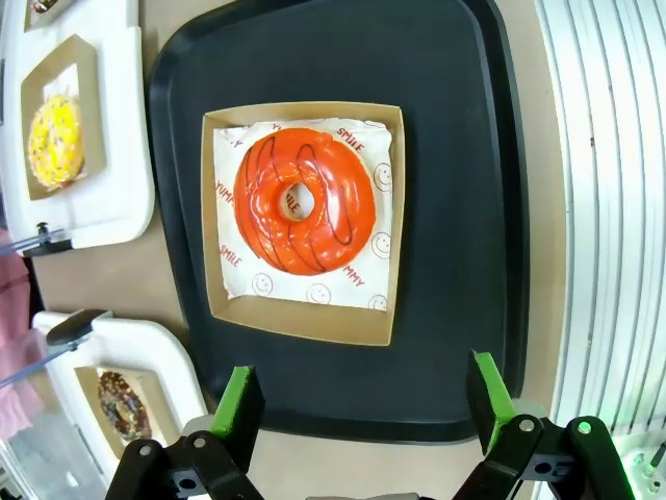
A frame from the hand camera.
Prompt: distance the red donut at 305,201 and the spot at pixel 450,344
[meters] Reply in plain English.
Response: They're about 0.141 meters apart.

Prompt: What distance separates the spot at pixel 255,323 from the spot at pixel 41,120? [meters] Reply in plain English.
Response: Straight line: 0.307 meters.

Prompt: How far is the spot at pixel 86,361 to the spot at pixel 239,295? [meters] Reply in plain English.
Response: Roughly 0.272 meters in a straight line.

Prompt: Check if the spot at pixel 255,323 is closer to camera than the spot at pixel 287,454.
Response: Yes

Prompt: Of the two, the red donut at 305,201 and the spot at pixel 239,295, which one is farther back? Reply in plain English.
Response: The spot at pixel 239,295 is further away.

Prompt: More than 0.2 meters between the camera and the spot at pixel 86,361?
Response: Yes

Prompt: Is the spot at pixel 450,344 more remote from the camera than the spot at pixel 123,446?
Response: No

Prompt: Less than 0.5 meters between the lens and the spot at pixel 41,120?
Response: Yes

